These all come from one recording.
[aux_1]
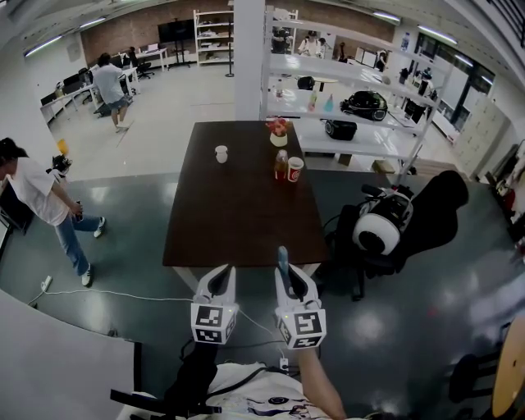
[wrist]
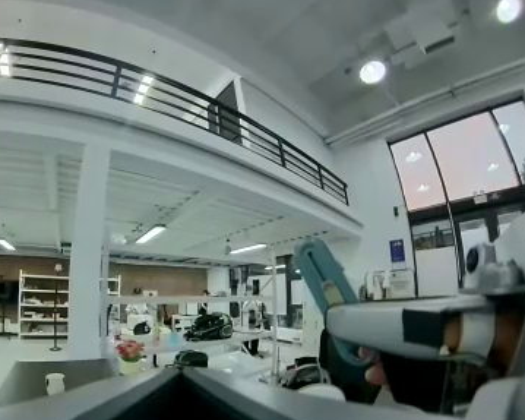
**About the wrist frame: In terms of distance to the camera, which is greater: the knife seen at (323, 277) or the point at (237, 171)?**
point at (237, 171)

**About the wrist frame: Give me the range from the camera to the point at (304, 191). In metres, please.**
3.32

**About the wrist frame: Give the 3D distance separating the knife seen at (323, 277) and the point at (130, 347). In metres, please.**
1.04

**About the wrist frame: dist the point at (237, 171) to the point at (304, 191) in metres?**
1.24

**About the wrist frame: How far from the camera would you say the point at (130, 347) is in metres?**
0.76

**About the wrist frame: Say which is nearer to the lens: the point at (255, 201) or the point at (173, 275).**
point at (255, 201)

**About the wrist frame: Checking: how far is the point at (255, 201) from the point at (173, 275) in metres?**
4.19

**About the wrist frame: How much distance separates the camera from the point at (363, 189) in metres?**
5.47

